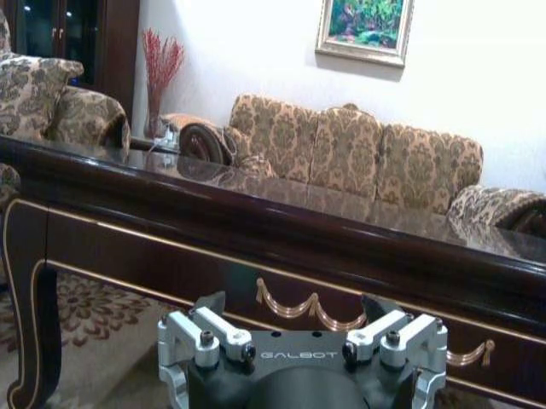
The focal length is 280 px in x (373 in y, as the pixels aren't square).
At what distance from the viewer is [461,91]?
2.423 meters

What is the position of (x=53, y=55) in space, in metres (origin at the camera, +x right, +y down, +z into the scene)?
(-2.042, -1.068, 2.533)

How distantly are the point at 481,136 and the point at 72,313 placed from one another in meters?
3.049

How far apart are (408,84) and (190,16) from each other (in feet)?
7.062

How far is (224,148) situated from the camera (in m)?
1.895

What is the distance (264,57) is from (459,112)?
5.941ft

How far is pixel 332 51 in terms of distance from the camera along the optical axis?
2.549 metres

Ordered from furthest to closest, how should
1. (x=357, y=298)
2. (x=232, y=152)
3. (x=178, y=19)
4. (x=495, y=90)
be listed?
(x=178, y=19) → (x=495, y=90) → (x=232, y=152) → (x=357, y=298)

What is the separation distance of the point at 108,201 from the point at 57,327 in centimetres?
31.6

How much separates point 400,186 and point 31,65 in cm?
236.4

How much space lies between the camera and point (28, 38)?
2557mm

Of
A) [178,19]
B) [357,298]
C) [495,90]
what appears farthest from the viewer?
[178,19]

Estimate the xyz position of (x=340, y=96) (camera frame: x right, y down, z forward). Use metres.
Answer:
(0.615, -0.799, 2.589)

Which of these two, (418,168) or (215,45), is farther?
(215,45)

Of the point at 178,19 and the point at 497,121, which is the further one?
the point at 178,19

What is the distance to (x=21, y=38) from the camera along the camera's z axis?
256.7 centimetres

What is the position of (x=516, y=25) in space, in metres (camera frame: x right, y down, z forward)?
(2.038, -1.168, 2.323)

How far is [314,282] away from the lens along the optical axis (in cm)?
55.6

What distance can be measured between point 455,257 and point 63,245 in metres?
0.826

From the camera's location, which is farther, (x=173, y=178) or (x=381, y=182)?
(x=381, y=182)

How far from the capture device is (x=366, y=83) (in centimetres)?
254.8

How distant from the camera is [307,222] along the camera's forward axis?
523 mm

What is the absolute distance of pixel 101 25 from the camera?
2461mm
